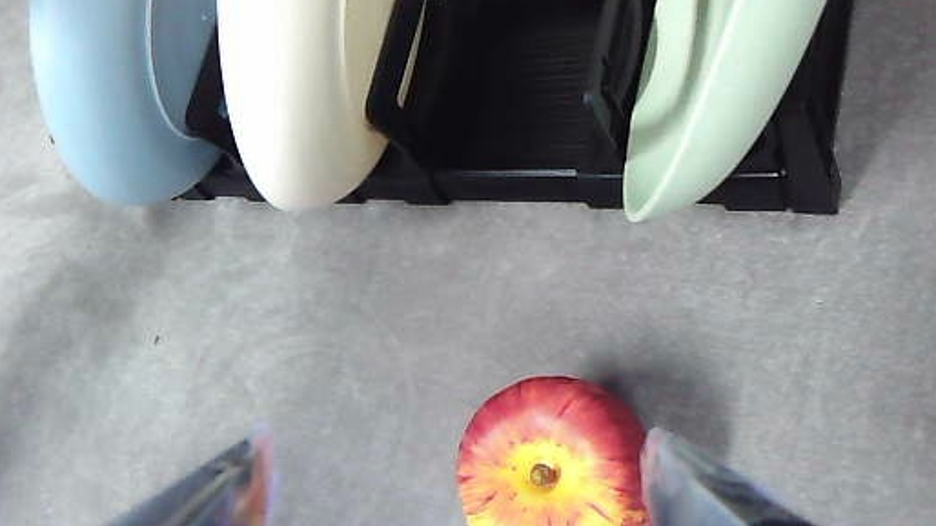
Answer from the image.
**side-to-side offset of the apple located at <539, 434> from fingertips**
2.6 cm to the right

**How far does the hand have to reach forward to get level with the apple located at <539, 434>?**
12.5 cm

